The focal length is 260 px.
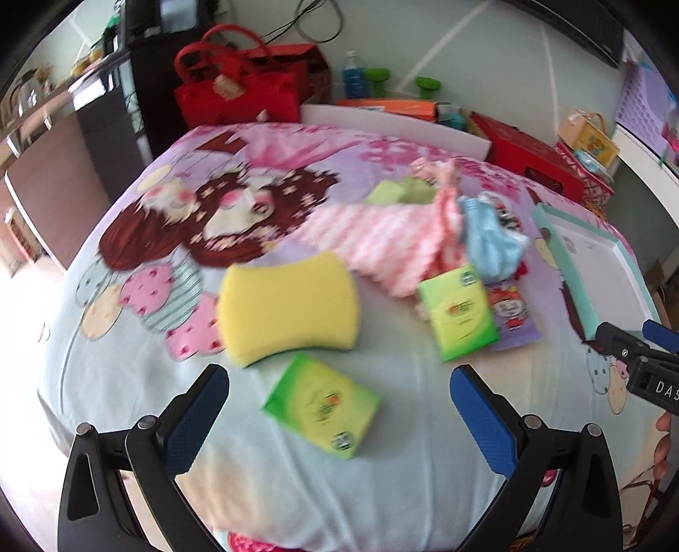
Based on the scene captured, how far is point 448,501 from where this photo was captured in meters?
0.127

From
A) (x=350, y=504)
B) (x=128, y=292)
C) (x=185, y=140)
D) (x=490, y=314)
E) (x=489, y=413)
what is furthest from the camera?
(x=185, y=140)

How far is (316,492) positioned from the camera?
0.435 ft

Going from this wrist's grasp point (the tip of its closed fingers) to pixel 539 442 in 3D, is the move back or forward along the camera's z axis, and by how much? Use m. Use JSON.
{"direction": "back", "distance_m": 0.082}

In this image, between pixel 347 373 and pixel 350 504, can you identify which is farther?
pixel 347 373

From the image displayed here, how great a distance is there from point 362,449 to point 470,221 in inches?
8.14

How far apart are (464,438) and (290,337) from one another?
0.147m

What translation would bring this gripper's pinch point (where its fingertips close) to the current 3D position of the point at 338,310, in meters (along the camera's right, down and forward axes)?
(0.000, -0.023, 0.046)

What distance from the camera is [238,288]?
0.590 feet

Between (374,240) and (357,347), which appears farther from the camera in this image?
(374,240)

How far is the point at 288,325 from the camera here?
16.9 cm

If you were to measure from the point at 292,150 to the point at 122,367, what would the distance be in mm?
376

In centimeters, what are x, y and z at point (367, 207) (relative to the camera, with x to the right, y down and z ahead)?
(3.0, -8.6, 25.5)

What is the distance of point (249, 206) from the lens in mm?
280

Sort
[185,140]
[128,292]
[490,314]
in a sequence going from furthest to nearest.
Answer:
1. [185,140]
2. [128,292]
3. [490,314]

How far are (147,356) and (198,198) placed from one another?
20.6cm

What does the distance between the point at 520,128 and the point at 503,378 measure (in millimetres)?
869

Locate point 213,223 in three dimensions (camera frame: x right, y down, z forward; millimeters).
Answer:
(-142, -78, 264)

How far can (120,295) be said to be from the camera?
0.198m

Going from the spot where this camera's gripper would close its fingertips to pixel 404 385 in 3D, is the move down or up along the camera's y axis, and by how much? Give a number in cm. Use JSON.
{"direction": "down", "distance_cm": 3.3}

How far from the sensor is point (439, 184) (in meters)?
0.293

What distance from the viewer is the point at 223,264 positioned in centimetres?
23.0

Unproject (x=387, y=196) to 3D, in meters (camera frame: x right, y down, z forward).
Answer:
(0.056, -0.109, 0.280)

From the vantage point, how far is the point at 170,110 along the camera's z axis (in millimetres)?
419

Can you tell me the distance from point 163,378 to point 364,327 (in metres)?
0.170

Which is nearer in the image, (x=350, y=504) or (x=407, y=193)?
(x=350, y=504)

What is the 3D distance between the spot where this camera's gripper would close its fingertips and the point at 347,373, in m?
0.057
